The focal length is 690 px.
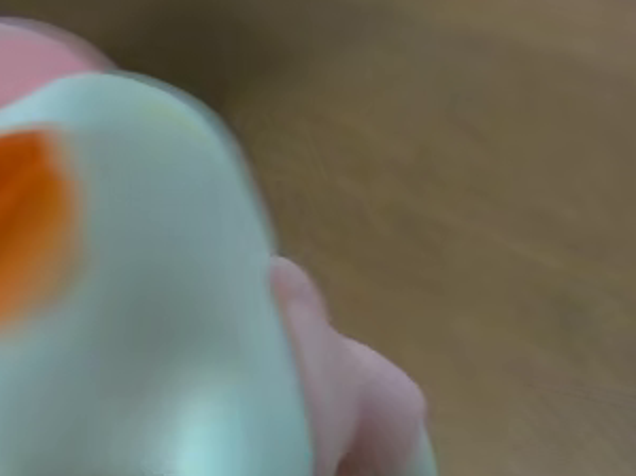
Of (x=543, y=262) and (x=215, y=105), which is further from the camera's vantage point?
(x=215, y=105)

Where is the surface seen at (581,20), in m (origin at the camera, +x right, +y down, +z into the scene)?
(0.119, -0.100, 0.330)

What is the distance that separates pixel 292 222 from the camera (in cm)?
32.8

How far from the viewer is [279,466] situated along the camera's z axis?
0.078m

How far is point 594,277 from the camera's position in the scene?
30.4 cm

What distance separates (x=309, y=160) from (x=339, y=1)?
0.281 ft

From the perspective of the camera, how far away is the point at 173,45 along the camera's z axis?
359 mm

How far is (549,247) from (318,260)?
10.0 centimetres

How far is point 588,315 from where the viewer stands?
301mm

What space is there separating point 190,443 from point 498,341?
0.243 meters

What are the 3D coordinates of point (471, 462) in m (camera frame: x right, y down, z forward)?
(0.061, 0.092, 0.295)

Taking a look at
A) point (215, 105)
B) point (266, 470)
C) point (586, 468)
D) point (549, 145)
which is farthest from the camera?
point (215, 105)

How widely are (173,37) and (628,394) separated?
271 mm

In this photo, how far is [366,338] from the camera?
0.312m

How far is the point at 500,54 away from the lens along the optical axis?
0.332 meters

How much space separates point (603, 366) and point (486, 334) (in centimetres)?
4.6

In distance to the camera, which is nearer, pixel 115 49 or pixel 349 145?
pixel 349 145

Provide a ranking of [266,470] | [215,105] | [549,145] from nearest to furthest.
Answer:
[266,470], [549,145], [215,105]

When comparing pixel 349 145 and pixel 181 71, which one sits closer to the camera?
pixel 349 145

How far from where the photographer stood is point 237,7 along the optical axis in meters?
0.359

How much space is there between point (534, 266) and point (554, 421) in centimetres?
6.4

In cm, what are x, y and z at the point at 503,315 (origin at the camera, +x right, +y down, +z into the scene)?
(7.7, 3.3, 30.6)

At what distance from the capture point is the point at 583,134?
318mm
